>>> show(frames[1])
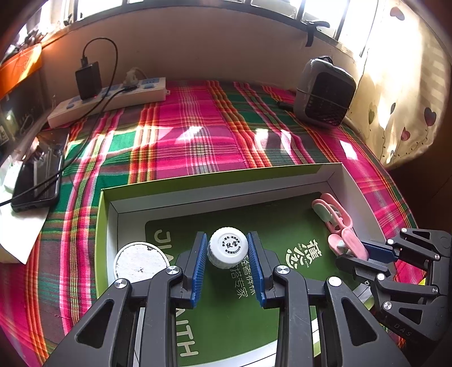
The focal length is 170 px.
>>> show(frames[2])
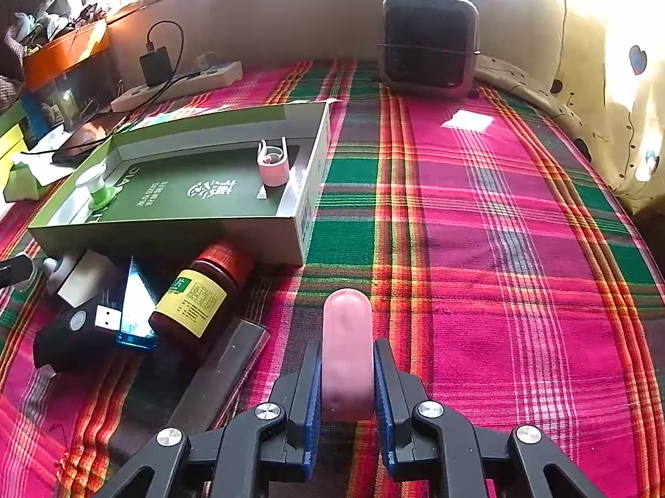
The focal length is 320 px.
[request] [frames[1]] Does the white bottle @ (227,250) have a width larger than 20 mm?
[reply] Yes
